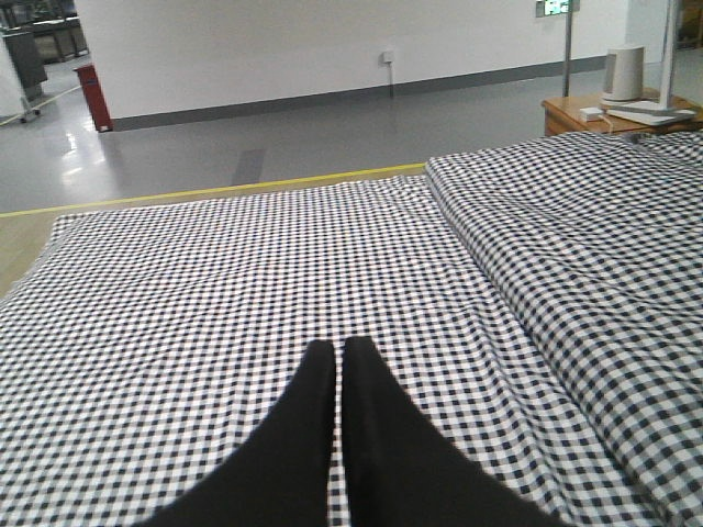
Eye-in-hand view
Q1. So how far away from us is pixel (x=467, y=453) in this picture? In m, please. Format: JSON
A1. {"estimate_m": 0.64}

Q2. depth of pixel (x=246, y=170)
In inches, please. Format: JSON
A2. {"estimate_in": 132}

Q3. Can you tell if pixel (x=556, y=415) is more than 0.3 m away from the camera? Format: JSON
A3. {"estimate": true}

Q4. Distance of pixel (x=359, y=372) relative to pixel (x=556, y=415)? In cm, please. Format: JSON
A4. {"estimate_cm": 66}

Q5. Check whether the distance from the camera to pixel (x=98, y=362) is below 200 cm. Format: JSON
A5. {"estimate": true}

